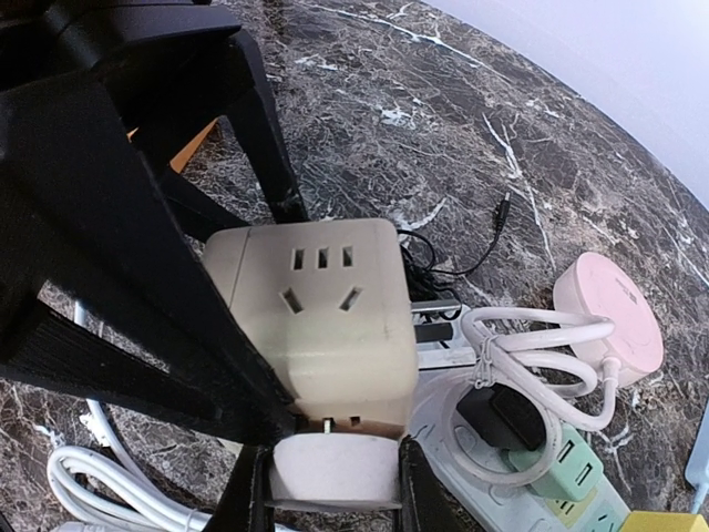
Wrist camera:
Q1. the depth at the spot at pixel 254,48, in cm?
A1. 9.5 cm.

Q2. How far is the spot at pixel 391,96 from where the picture was taken, in cm?
A2. 33.4 cm.

Q3. Is the spot at pixel 208,248 less than 20 cm away from where the picture was taken? Answer yes or no.
A3. Yes.

Q4. Of the spot at pixel 193,425 and the spot at pixel 667,197, which one is farther from the camera?
A4. The spot at pixel 667,197.

Q5. Which is further into the scene, the spot at pixel 454,126 or the spot at pixel 235,167?
A5. The spot at pixel 454,126.

Q6. Determine the distance from the spot at pixel 193,425 to the spot at pixel 254,48. Measure in cm.
A6. 10.0 cm.

